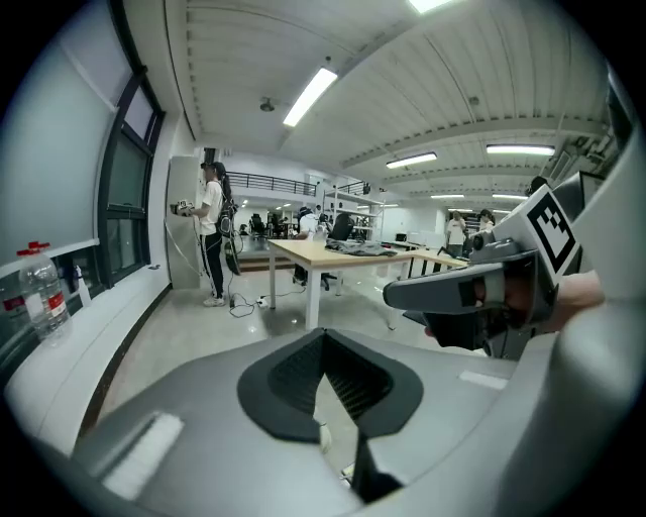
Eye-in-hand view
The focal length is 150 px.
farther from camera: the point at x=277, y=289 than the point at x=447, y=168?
No.
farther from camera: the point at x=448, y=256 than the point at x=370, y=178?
No.
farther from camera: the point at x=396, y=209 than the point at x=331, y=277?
Yes.
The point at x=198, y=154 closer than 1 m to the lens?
No.
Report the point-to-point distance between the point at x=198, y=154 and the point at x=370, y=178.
4.60 m.
